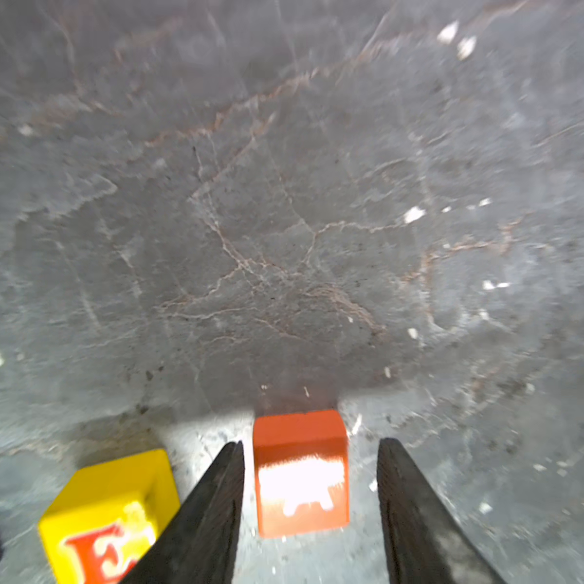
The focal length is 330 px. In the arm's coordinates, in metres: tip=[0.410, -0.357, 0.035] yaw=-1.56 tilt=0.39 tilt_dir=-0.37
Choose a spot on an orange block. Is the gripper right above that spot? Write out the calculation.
Orange block: at (301, 470)
Where the gripper would land: (310, 454)
Error right in the image ≈ -0.003 m
Error up in the image ≈ -0.005 m
Image right, in the arm's axes = (cos(yaw), sin(yaw)) = (cos(-1.56), sin(-1.56)) = (0.011, -1.000)
Image up, in the arm's axes = (-sin(yaw), cos(yaw)) = (1.000, 0.011)
Move = error right * image right + error up * image up = -0.003 * (0.011, -1.000) + (-0.005) * (1.000, 0.011) = (-0.005, 0.003) m
New position = tip + move = (0.410, -0.357) + (-0.005, 0.003) = (0.405, -0.354) m
Distance to move = sqrt((-0.005)^2 + 0.003^2) = 0.006 m
Lined up (within 0.02 m)? 0.006 < 0.02, so yes
